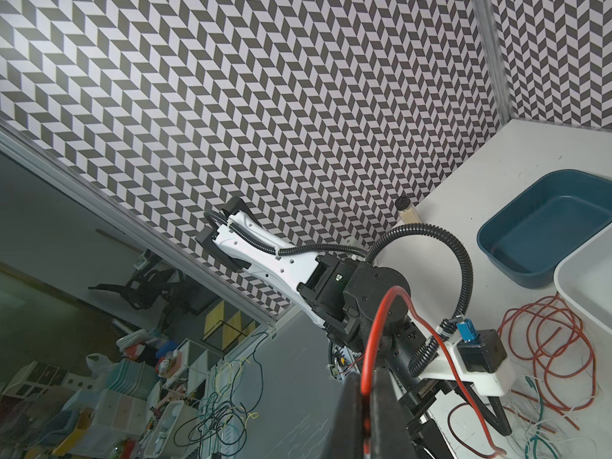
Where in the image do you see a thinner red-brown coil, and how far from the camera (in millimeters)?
(547, 331), 407 millimeters

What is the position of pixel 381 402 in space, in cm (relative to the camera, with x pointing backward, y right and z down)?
(-7.0, 2.1, 4.4)

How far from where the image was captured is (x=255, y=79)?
65.0cm

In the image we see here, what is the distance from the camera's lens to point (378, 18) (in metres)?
0.641

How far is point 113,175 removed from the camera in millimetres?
675

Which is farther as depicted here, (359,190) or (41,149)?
(359,190)

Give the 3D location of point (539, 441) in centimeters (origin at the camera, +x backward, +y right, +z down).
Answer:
(-33.3, 33.6, 29.0)

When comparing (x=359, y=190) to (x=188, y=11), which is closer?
(x=188, y=11)

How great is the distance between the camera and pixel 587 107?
56.1 centimetres

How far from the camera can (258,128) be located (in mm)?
693

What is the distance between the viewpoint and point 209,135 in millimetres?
679

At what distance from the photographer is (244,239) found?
425mm

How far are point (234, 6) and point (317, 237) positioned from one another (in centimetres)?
54.8

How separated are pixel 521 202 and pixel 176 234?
83.4 centimetres

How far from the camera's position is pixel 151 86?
0.622 meters

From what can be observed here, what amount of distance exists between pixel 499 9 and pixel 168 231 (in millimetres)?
1014

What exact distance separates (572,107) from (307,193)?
73.5 cm

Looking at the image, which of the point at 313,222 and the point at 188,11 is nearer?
the point at 188,11
